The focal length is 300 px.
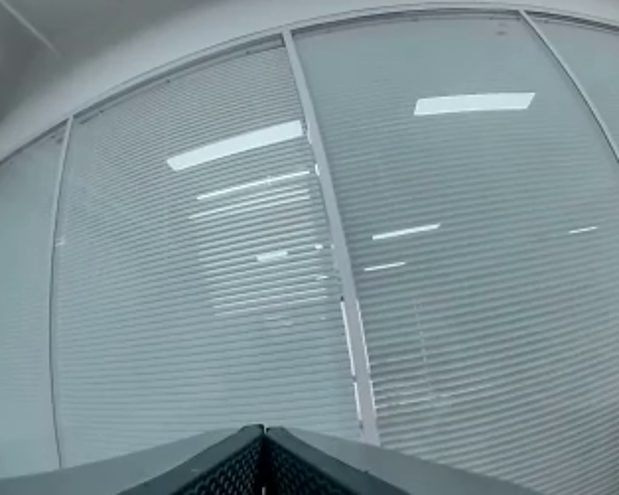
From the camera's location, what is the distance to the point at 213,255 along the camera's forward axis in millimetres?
828

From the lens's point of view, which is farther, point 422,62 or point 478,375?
point 422,62

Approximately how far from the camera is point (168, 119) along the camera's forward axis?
3.320 feet

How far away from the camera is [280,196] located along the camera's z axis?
864 mm

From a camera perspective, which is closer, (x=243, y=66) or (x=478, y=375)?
(x=478, y=375)

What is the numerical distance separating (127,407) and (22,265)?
2.593 ft

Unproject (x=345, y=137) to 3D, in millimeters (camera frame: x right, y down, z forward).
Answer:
(115, -337, 901)

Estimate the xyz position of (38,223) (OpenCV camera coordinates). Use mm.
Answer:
(-1117, -128, 944)

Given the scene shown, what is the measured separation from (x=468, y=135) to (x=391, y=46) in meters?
0.45

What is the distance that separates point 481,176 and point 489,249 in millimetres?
220

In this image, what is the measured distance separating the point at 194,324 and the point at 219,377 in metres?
0.17

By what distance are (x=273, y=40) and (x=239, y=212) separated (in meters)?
0.76

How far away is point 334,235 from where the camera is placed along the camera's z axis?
809mm

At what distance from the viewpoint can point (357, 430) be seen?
2.149 feet

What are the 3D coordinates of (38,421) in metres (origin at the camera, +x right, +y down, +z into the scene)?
(-0.970, 0.621, 0.701)

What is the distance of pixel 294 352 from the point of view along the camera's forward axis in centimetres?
73.0

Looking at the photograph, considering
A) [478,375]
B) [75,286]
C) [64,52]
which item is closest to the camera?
[478,375]

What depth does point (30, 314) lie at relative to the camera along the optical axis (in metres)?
0.82

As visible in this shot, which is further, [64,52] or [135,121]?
[64,52]

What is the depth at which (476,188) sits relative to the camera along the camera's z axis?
818 mm

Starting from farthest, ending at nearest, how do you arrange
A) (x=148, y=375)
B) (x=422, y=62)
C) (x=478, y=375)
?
(x=422, y=62) → (x=148, y=375) → (x=478, y=375)

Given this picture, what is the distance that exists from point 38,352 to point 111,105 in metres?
1.08

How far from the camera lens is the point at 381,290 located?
756mm
